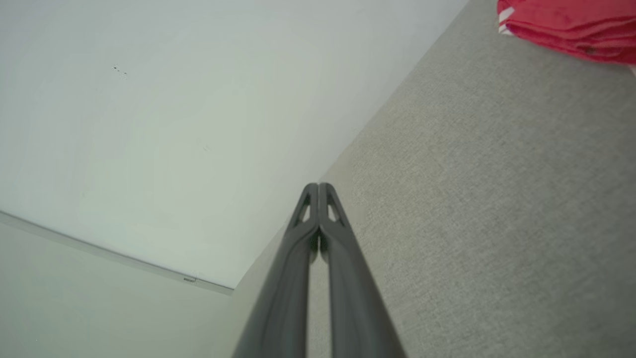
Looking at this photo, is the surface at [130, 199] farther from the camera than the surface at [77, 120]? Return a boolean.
True
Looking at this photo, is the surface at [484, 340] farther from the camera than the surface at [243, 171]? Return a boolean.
False
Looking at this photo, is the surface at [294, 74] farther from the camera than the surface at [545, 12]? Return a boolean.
True
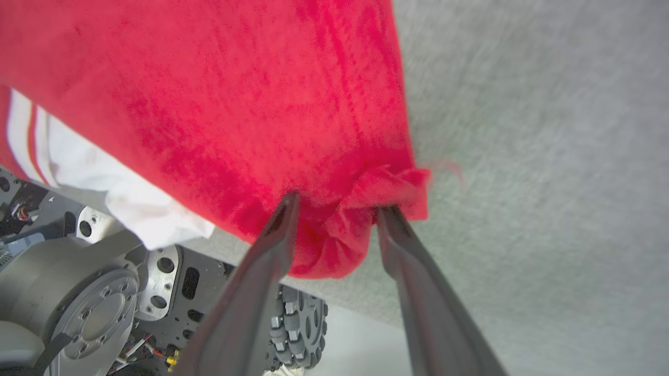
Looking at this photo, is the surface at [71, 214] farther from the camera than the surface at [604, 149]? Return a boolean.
True
